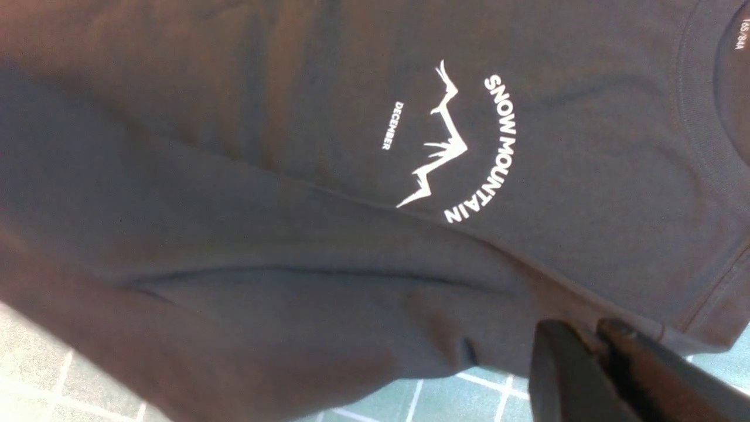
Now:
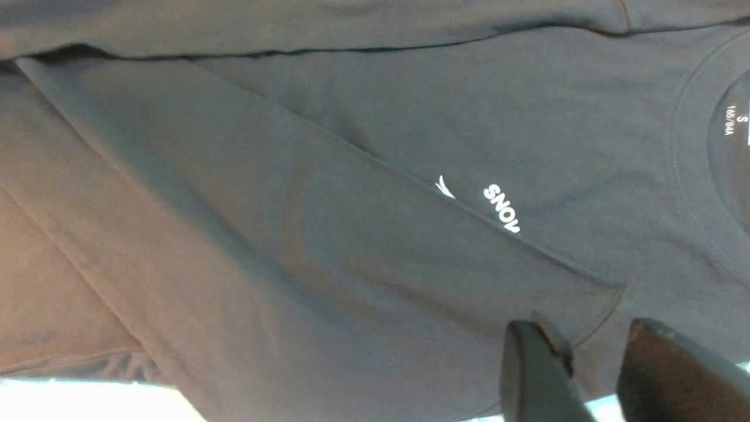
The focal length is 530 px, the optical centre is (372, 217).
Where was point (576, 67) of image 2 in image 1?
out of view
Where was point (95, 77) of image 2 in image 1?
out of view
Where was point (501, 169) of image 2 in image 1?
[504, 58]
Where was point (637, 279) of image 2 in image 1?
[622, 186]
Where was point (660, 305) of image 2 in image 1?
[640, 213]
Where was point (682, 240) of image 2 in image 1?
[673, 151]
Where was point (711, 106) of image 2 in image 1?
[727, 18]
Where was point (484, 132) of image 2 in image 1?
[493, 17]
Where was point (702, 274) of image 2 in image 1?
[685, 187]
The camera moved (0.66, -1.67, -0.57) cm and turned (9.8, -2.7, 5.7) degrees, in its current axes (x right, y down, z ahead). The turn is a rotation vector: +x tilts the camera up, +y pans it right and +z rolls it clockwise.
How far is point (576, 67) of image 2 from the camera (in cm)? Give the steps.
Match in image 1: out of view, so can't triangulate
Estimated depth: about 33.0 cm
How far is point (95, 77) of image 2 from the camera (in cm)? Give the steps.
Match in image 1: out of view, so can't triangulate
Estimated depth: about 33.8 cm
